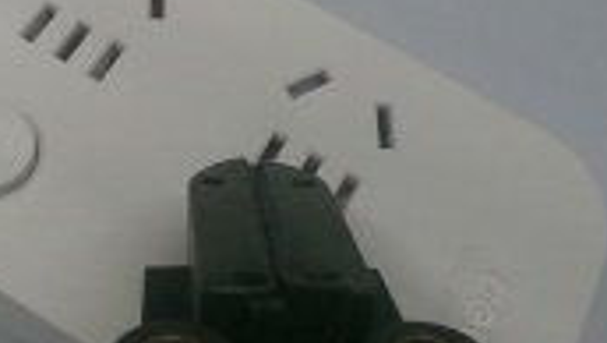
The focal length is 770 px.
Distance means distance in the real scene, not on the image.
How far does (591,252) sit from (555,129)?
0.052m

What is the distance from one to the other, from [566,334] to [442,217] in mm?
23

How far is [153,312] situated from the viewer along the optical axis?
0.272 ft

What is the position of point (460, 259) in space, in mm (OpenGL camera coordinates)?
(22, -13, -116)

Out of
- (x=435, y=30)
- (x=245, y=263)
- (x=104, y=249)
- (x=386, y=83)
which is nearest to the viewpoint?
(x=245, y=263)

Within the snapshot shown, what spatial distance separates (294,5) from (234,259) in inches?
2.40

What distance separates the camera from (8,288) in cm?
9.8

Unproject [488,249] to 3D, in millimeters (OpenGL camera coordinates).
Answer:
(26, -11, -118)

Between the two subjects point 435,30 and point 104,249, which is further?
point 435,30

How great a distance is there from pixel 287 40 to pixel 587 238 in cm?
5.4

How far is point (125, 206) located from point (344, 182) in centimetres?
3.3

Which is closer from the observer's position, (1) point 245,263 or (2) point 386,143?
(1) point 245,263

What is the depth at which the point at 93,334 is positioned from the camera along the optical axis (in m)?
0.098

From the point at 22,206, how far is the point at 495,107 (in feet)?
0.245

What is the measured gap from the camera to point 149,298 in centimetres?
8.6

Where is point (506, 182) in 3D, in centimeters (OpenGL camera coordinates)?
(3.0, -0.2, -12.3)

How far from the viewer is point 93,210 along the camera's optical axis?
10.5 cm

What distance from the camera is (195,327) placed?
2.86 inches

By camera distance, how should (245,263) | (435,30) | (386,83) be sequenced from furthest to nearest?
(435,30)
(386,83)
(245,263)

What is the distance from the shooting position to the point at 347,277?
0.076 metres

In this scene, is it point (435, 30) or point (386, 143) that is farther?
point (435, 30)

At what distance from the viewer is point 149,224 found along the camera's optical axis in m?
0.106

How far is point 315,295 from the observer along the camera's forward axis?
2.92 inches
